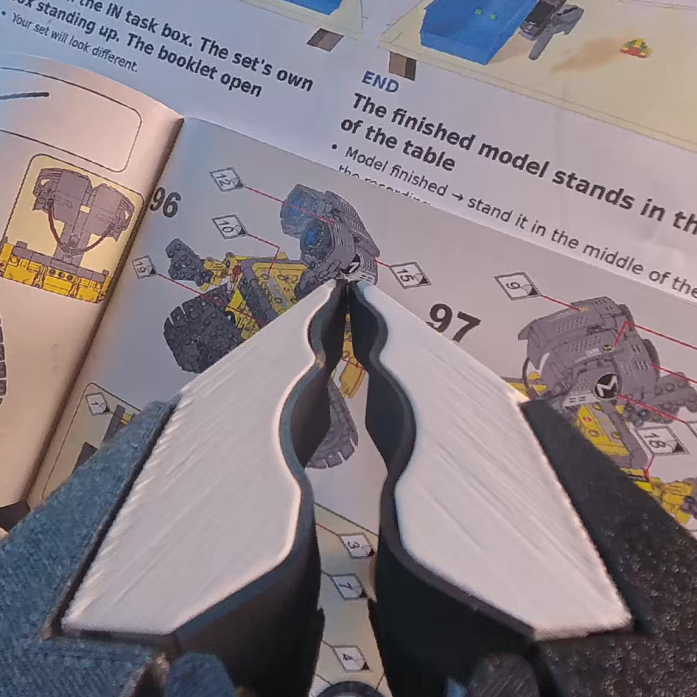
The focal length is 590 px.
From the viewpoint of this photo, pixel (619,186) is 14.0 centimeters away.
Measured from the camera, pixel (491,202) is 14.8 centimeters away.
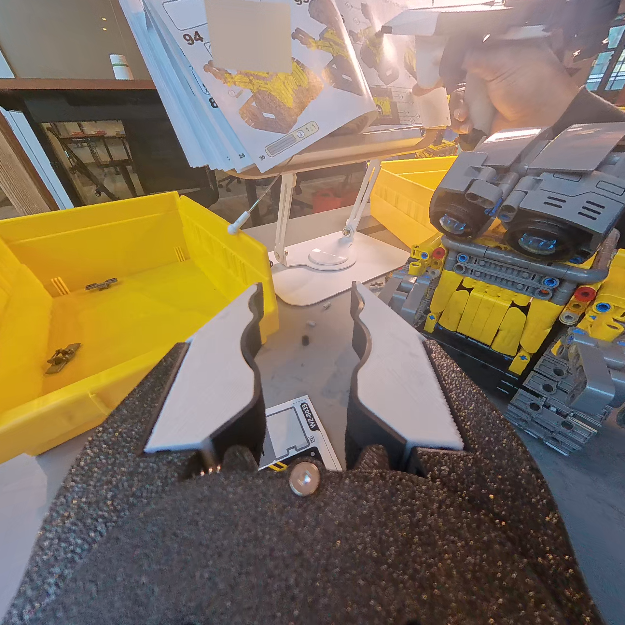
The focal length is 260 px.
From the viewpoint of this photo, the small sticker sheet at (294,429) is 19.4 centimeters away.
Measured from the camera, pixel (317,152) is 24.8 centimeters away.
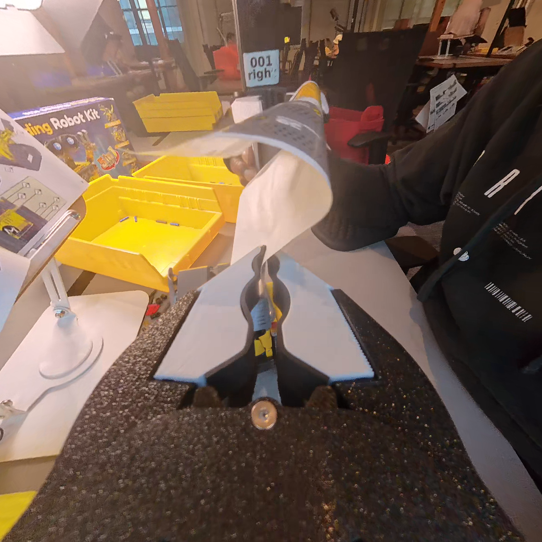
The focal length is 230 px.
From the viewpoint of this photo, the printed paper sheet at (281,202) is 11.9 centimeters away.
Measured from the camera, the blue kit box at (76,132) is 49.6 centimeters away.
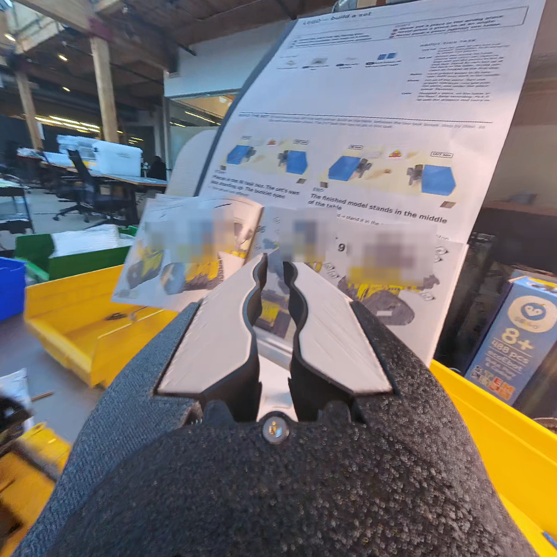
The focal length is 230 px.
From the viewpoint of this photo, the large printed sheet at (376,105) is 23.1 centimeters away.
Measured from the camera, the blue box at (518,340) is 30.5 centimeters away.
